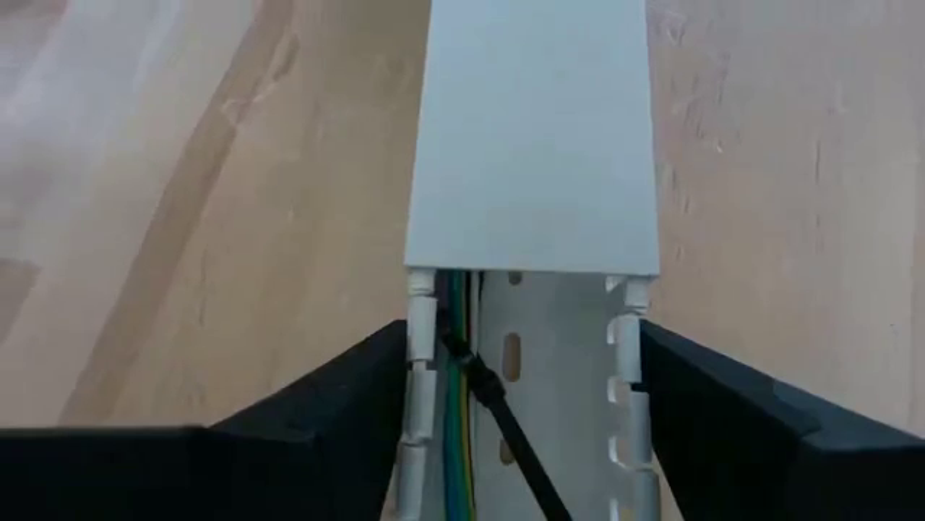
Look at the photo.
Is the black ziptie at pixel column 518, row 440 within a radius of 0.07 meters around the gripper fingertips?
yes
